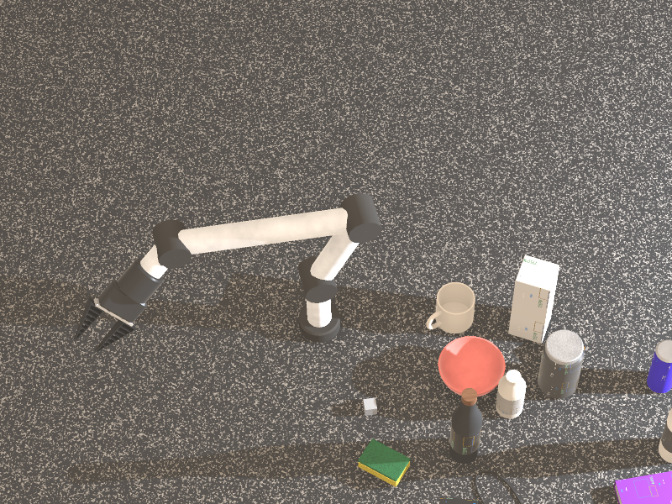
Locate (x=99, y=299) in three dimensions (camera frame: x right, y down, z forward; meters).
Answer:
(-0.473, 0.095, 3.357)

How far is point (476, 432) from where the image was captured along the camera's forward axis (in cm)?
327.2

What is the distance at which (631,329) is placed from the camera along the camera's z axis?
3.540 metres

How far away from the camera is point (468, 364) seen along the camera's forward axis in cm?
349.4

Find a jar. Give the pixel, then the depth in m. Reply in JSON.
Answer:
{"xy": [561, 364], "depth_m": 3.334}

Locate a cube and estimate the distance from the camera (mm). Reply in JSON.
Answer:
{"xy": [370, 406], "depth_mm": 3418}

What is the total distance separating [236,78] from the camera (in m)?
3.940

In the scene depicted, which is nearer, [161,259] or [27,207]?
[161,259]

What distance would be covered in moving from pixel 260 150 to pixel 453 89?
47.7 centimetres

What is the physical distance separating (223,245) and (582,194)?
2.927 ft

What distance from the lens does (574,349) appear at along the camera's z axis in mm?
3340

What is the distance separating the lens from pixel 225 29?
4.025 m

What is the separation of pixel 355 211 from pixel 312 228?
94 mm

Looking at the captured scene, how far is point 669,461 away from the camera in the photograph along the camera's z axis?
336.1 centimetres

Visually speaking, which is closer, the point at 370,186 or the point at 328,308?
the point at 328,308

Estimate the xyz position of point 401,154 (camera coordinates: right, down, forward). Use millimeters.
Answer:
(150, -222, 3808)

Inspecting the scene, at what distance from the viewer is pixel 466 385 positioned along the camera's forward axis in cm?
346.6

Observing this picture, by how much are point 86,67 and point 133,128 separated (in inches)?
8.64
